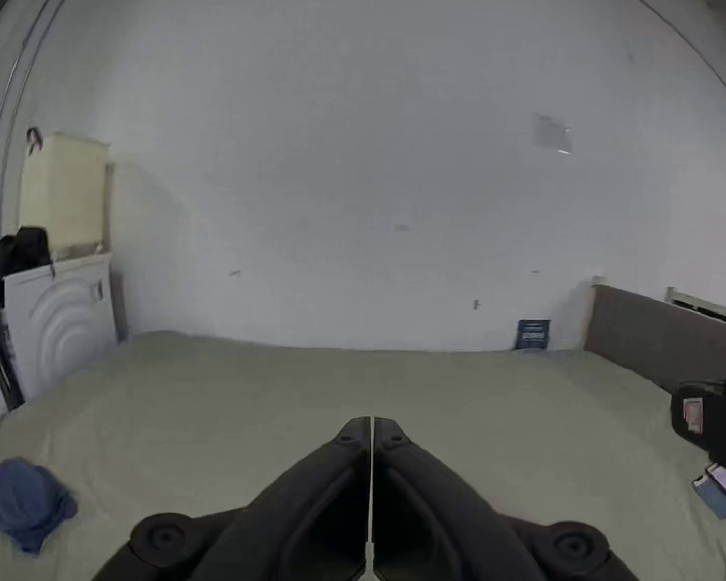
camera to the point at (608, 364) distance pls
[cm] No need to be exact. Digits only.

86

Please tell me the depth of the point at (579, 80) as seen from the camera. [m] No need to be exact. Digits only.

0.94

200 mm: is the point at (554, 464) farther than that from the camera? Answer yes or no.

yes

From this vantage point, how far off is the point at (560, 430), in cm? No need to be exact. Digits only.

55

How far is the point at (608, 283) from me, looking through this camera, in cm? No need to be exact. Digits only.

113

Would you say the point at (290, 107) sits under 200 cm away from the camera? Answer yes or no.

yes

